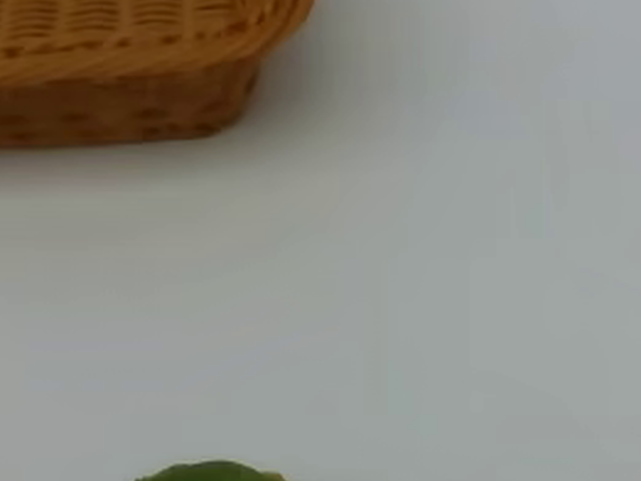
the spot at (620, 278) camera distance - 50 centimeters
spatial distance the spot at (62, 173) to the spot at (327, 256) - 11 centimeters
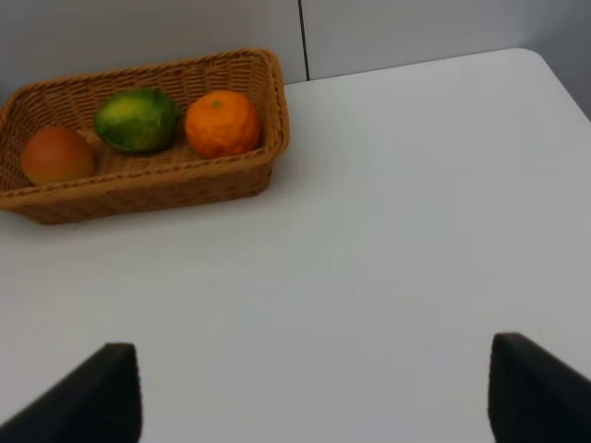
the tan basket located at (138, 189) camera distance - 51 centimeters
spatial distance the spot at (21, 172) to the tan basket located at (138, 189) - 16 centimeters
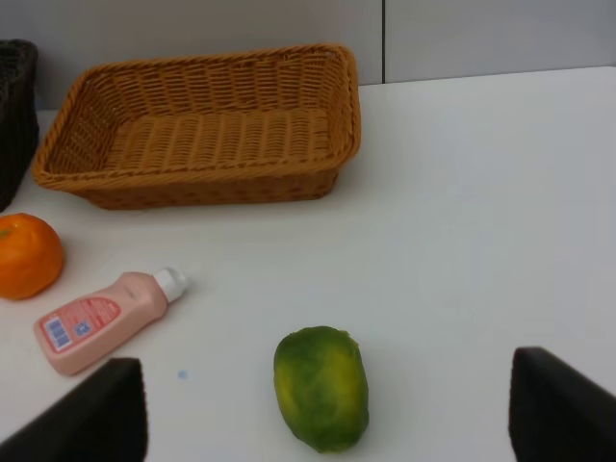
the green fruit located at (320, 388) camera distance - 36 centimeters
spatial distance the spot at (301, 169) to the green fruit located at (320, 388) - 20 centimeters
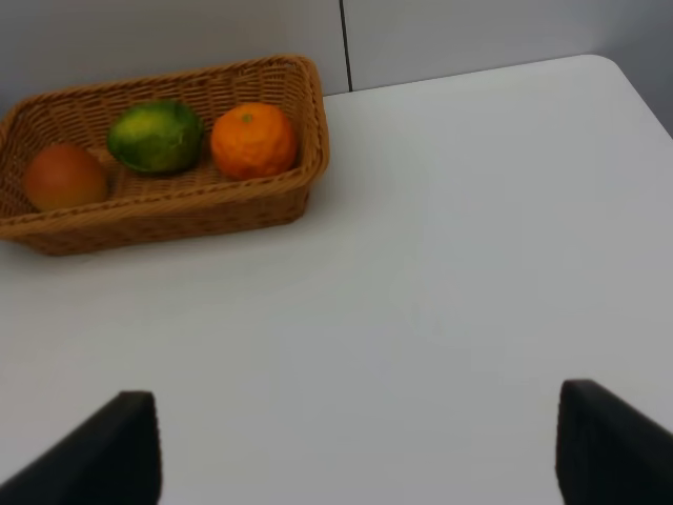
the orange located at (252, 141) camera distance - 56 centimeters
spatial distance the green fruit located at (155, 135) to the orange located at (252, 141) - 9 centimeters
